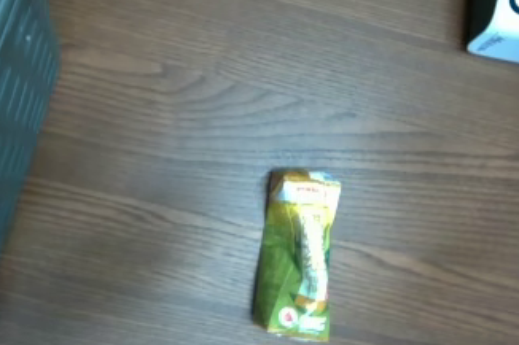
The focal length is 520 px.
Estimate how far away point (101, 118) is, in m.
0.454
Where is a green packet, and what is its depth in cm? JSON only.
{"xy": [290, 299], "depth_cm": 41.5}
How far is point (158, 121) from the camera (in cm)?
46.1
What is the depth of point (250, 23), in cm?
49.1
